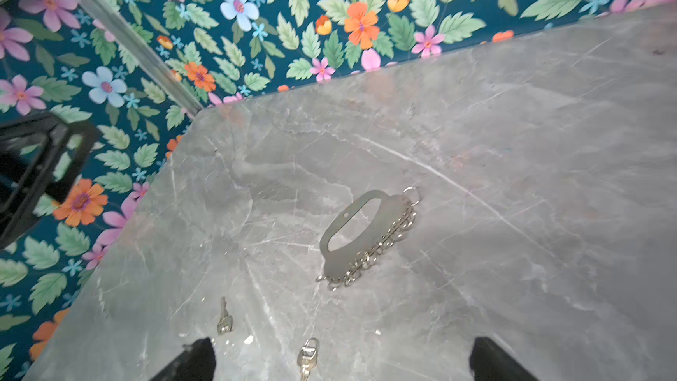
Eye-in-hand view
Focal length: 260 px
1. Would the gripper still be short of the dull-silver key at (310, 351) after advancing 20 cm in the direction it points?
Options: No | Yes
No
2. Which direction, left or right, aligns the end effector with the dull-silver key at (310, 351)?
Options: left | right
left
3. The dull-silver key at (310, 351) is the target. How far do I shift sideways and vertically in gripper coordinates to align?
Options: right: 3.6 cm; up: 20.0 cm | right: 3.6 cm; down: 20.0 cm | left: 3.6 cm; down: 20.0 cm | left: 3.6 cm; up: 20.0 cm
left: 3.6 cm; down: 20.0 cm
